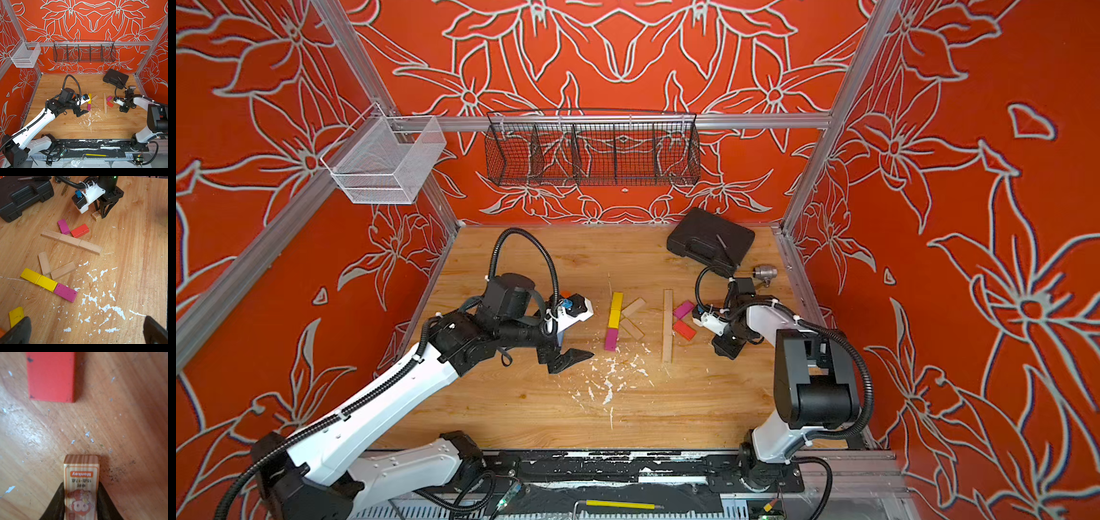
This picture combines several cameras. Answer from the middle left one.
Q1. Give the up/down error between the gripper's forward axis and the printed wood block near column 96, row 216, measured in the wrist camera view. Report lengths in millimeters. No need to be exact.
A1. Up by 25 mm.

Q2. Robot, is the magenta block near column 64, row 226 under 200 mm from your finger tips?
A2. No.

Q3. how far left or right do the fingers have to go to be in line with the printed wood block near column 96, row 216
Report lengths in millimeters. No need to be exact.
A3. Right by 36 mm.

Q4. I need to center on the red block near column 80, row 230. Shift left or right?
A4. Left.

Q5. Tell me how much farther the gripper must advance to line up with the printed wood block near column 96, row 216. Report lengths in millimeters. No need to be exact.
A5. 385 mm.

